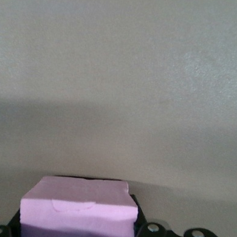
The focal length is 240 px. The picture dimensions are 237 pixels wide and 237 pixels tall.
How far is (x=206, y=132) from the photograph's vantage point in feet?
0.589

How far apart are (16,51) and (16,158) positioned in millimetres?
83

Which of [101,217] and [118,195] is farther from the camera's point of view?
[118,195]

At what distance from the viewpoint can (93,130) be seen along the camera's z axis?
0.178m

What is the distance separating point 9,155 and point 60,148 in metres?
0.042

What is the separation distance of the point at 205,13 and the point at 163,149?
0.334 feet

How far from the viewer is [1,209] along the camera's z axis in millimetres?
184

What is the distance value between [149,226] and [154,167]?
69 millimetres

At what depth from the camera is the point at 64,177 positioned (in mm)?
177

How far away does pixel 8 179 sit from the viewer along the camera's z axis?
0.597 ft

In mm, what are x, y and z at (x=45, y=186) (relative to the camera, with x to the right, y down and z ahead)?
(-46, 43, 144)

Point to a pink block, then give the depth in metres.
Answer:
(77, 211), 0.116 metres

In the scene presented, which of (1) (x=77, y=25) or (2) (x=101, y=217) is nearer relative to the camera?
(2) (x=101, y=217)

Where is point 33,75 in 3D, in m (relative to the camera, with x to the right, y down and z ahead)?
(-0.065, -0.033, 0.174)

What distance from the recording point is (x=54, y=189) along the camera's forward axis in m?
0.139

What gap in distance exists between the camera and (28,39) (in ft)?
0.563

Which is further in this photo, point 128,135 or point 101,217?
point 128,135

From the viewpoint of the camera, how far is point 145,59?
174mm
